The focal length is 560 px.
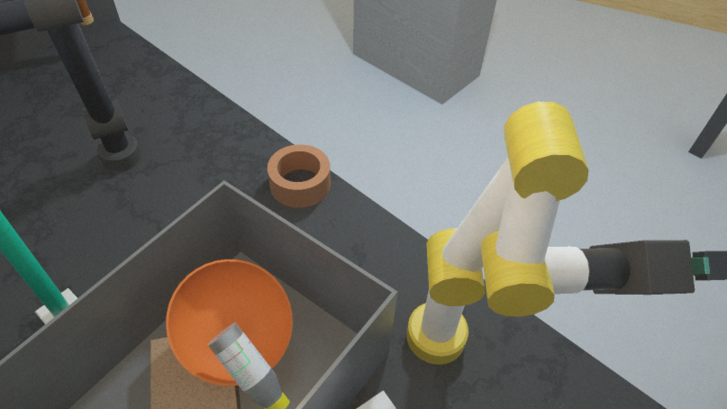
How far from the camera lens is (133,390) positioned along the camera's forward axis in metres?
0.768

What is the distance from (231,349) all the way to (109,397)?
0.731ft

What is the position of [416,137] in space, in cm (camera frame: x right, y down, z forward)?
(22.4, -28.5, 238.4)

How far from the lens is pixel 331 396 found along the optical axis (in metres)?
0.670

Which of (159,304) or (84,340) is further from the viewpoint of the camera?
(159,304)

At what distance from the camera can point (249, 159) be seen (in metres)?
1.061

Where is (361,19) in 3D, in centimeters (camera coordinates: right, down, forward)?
(-0.9, -84.8, 256.5)

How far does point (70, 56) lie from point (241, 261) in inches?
15.55

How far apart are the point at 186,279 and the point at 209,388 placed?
14.5 cm

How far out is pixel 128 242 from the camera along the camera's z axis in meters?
0.930

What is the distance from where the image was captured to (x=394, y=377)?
2.611 ft

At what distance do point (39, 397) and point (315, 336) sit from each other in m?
0.363

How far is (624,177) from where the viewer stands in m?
2.267

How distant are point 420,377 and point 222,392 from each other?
0.895 feet

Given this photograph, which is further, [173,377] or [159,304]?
[159,304]

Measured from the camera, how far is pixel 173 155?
106.3 centimetres

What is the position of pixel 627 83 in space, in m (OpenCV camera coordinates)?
(1.236, -0.569, 2.658)

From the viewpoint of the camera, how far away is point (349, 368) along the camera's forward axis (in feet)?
2.229

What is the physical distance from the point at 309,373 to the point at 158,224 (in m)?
0.381

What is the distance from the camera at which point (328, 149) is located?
7.626ft
